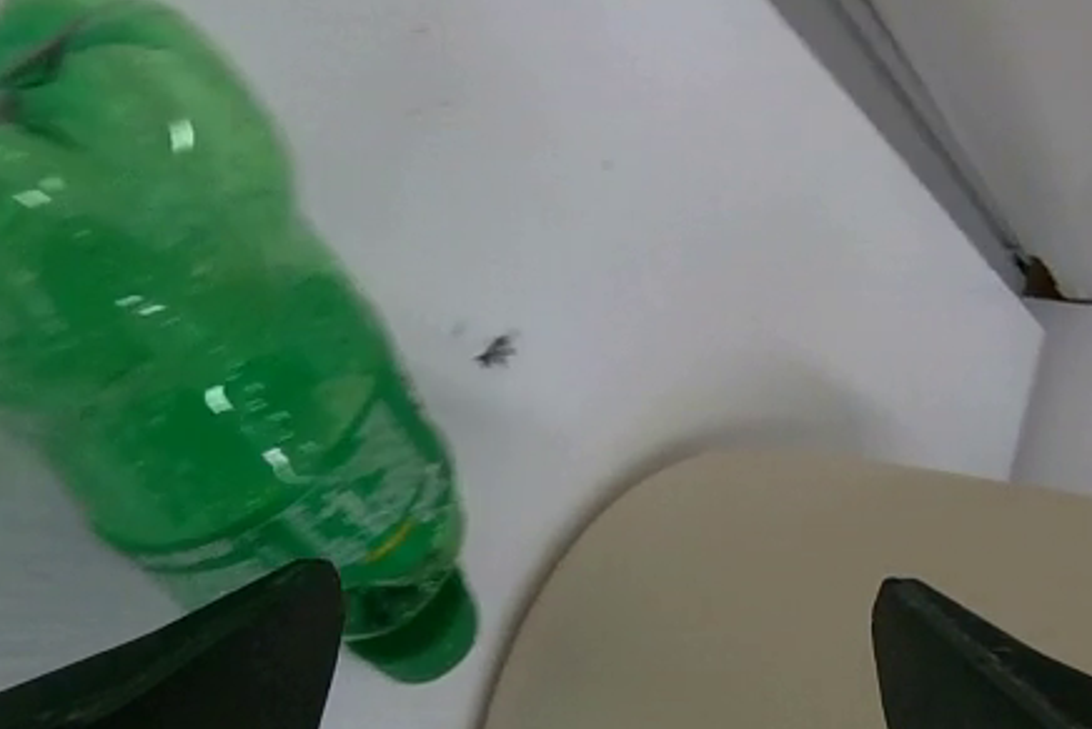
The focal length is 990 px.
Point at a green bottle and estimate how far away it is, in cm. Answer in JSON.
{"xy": [76, 239], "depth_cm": 12.2}
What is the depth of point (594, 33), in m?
0.27
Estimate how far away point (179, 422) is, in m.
0.14
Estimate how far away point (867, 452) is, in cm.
48.5
